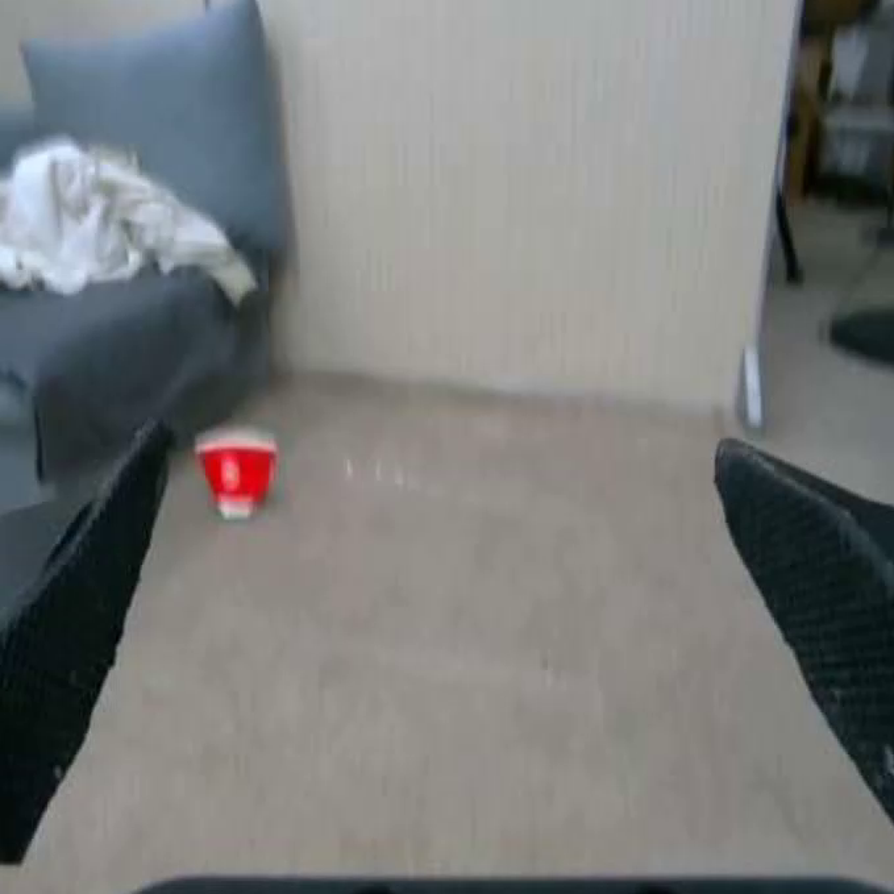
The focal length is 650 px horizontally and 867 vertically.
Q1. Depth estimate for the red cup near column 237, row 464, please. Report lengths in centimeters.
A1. 118.8cm

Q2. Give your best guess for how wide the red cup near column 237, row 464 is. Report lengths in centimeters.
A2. 13.2cm

